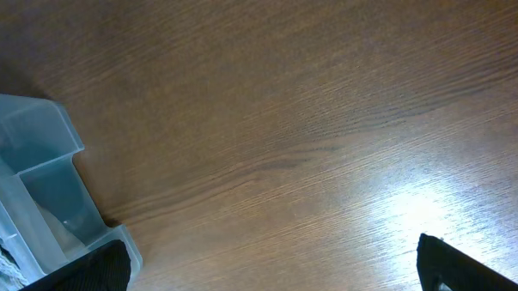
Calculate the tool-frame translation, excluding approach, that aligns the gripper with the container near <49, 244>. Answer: 180 millimeters to the left and 96 millimeters down
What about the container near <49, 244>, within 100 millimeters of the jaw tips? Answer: no
